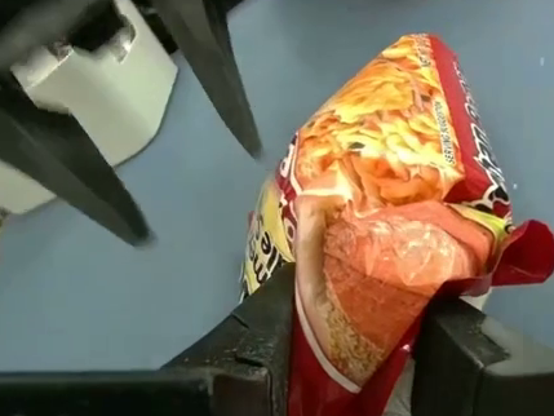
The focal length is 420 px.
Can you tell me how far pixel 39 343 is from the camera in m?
0.25

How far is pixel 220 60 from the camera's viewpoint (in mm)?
140

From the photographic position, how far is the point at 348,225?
84mm

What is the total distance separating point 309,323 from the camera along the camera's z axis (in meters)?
0.08

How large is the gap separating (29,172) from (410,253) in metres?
0.13

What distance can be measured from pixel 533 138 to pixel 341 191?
0.10 meters

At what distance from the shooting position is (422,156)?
3.56 inches

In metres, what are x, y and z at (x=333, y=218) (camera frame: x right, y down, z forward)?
(0.012, 0.002, 0.087)

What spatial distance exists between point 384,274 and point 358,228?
1.1 centimetres

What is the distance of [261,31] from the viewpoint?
0.36 metres

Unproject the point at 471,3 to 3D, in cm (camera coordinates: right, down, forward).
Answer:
(10.5, -11.1, 21.8)

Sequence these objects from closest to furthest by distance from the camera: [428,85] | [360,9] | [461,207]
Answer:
[461,207], [428,85], [360,9]

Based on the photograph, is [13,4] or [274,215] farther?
[13,4]

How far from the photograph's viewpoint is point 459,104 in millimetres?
106

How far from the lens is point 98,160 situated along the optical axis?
17.1 centimetres

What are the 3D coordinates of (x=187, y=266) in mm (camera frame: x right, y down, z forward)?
(-45, 30, 219)

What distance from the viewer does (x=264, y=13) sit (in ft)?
1.26

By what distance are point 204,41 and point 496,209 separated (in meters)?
0.10

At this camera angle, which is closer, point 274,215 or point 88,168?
point 274,215

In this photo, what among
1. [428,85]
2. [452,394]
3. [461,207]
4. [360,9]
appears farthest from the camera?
[360,9]

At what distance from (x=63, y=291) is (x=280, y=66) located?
0.672 feet

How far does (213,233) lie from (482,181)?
0.15 metres

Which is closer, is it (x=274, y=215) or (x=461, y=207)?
(x=461, y=207)
